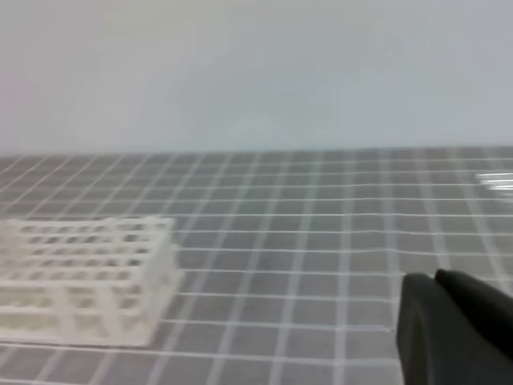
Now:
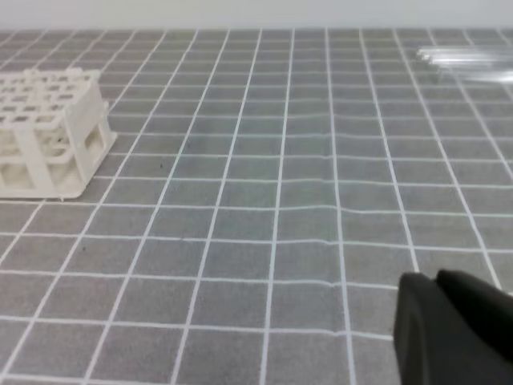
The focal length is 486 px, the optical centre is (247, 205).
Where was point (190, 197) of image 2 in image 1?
[253, 346]
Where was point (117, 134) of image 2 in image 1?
[184, 271]
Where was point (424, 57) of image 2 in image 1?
[482, 181]
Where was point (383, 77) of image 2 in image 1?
[441, 204]
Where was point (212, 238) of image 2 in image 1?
out of view
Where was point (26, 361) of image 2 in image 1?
out of view
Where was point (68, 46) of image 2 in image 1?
[141, 171]
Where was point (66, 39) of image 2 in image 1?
[140, 164]
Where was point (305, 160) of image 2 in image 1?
[366, 303]
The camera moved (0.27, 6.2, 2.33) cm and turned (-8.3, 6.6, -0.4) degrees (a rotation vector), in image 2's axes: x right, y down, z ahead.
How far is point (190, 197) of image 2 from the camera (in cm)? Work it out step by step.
Same point in image 1: (253, 346)
Lens distortion: small
Without the rotation = (253, 346) rotated by (8.3, -6.6, 0.4) degrees = (197, 273)
Parallax in y = 273 - 197 = 76 px
Pixels from centre = 273 - 205 = 68 px
Depth = (focal length * move down - pixels from centre * move ahead) / parallax = (486 * 6.2 - 68 * 2.33) / 76 = (3013.2 - 158.44) / 76 = 2854.76 / 76 = 37.6 cm
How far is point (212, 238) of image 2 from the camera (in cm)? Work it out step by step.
Same point in image 1: out of view, so can't triangulate
Depth by eye ≈ 34.3 cm
